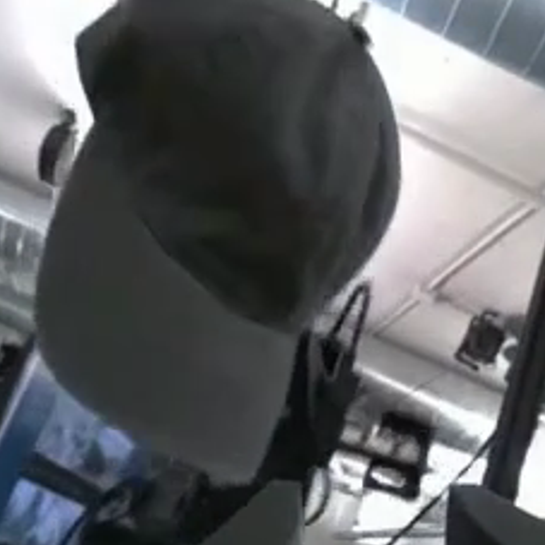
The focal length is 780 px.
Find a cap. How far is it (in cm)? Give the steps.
Pixel: (229, 193)
Edge pixels: (81, 150), (348, 283)
Apparent size = sqrt((348 - 81)^2 + (283 - 150)^2) = 298 px
True size: about 13.6 cm
Distance = focal length * true size / apparent size = 780 * 13.6 / 298 = 35.6 cm
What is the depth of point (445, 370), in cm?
523.0
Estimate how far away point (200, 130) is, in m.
0.329
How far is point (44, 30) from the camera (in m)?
3.545
